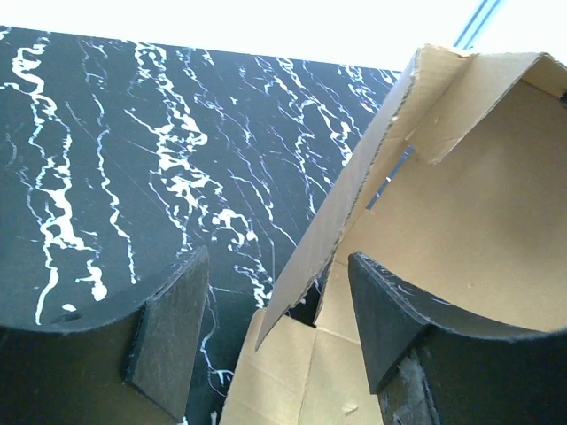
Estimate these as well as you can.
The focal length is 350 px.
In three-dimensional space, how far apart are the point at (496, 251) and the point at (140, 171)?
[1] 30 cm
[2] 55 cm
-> 1
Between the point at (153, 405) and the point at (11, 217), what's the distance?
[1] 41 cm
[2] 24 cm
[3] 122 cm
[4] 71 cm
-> 2
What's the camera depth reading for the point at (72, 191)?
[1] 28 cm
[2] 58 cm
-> 1
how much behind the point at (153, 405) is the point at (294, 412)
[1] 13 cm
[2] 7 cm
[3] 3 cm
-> 1
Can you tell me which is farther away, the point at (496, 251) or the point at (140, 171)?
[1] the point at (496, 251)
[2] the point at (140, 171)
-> 2
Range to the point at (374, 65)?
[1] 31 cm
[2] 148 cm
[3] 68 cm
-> 3
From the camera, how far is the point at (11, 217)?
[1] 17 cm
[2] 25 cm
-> 2
